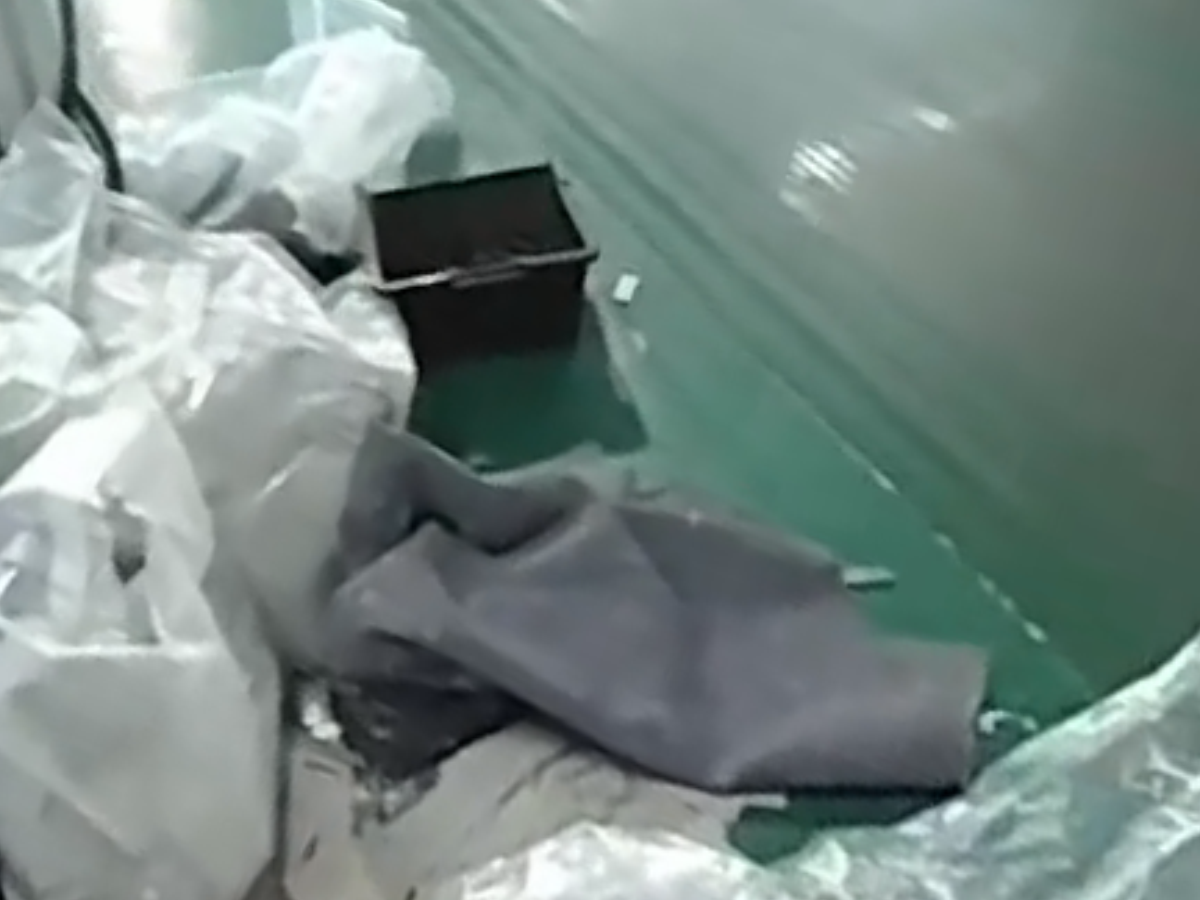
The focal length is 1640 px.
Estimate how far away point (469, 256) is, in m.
0.86
